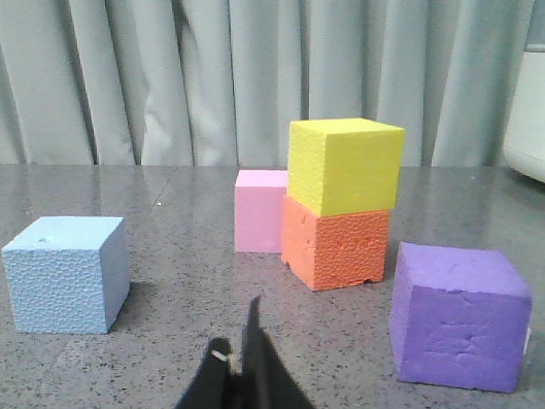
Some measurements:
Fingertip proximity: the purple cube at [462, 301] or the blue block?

The purple cube.

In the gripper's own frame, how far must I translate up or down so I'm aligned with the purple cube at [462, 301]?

Down 2.0 inches.

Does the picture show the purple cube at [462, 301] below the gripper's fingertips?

No.

